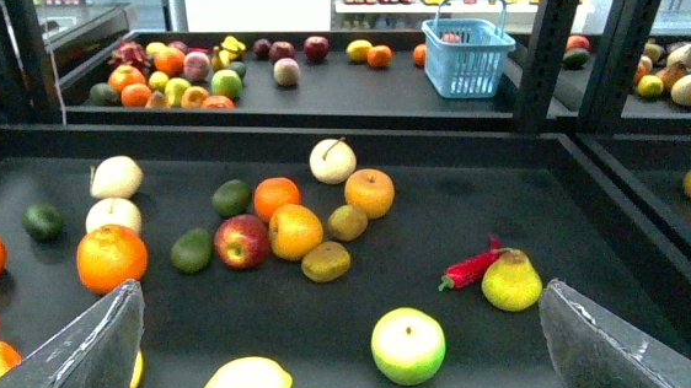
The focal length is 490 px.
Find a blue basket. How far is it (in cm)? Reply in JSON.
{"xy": [467, 55], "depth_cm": 130.6}
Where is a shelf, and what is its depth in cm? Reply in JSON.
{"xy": [483, 197], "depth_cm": 91.0}
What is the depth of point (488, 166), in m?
1.01
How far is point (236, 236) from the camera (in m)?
0.71
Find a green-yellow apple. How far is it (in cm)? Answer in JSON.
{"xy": [408, 343], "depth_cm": 53.9}
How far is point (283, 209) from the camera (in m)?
0.75
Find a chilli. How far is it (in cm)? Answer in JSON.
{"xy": [470, 269], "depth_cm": 69.6}
